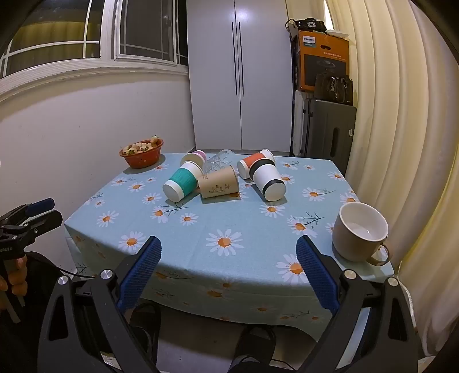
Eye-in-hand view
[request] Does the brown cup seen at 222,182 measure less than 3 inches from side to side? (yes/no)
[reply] yes
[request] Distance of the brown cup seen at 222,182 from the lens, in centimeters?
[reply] About 40.0 centimeters.
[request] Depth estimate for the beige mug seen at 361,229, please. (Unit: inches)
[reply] The camera is 10.4 inches from the beige mug seen at 361,229.
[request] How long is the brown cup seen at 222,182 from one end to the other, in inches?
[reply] It's 3.4 inches long.
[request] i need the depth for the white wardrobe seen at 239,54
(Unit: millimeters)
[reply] Depth: 1296 millimeters.
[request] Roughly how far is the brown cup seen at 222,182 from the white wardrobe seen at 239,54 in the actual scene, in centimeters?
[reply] Somewhere around 155.3 centimeters.
